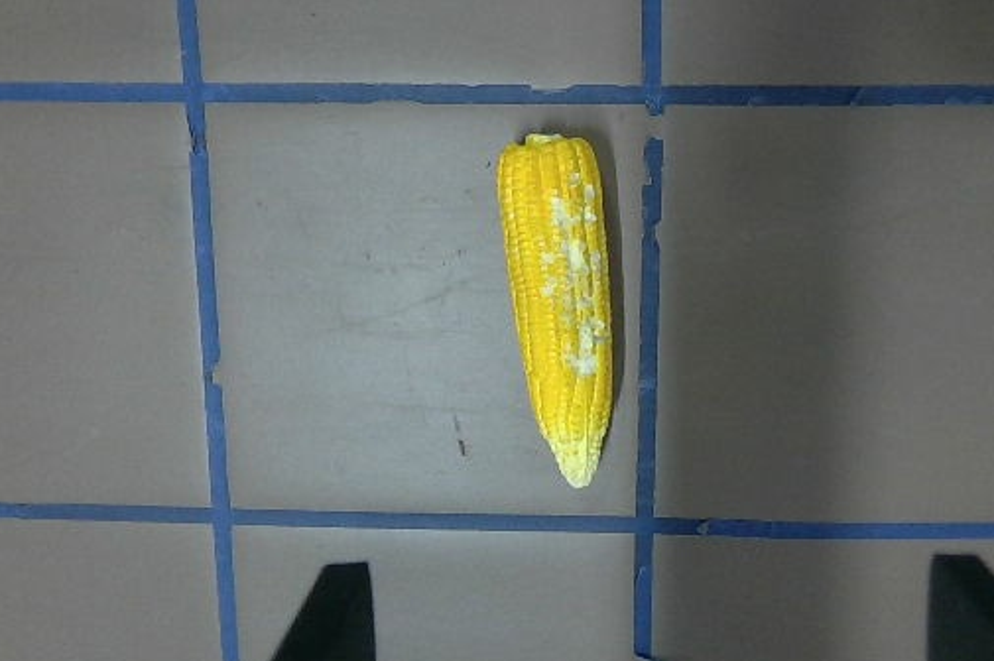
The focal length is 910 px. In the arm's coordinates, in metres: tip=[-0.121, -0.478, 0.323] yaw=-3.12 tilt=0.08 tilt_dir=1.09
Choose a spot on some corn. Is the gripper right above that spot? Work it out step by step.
Corn: pixel (548, 176)
Going straight down, the gripper lands at: (620, 250)
Offset right in the image ≈ -0.036 m
Offset up in the image ≈ 0.043 m
Image right, in the arm's axes = (cos(yaw), sin(yaw)) = (cos(-3.12), sin(-3.12)) = (-1.000, -0.022)
Image up, in the arm's axes = (-sin(yaw), cos(yaw)) = (0.022, -1.000)
Move = offset right × image right + offset up × image up = -0.036 × (-1.000, -0.022) + 0.043 × (0.022, -1.000) = (0.037, -0.042) m
New position = tip + move = (-0.121, -0.478) + (0.037, -0.042) = (-0.084, -0.520) m
Length of the move = √(0.037² + (-0.042)²) = 0.056 m
Lined up (within 0.02 m)? 0.056 ≥ 0.02, so no
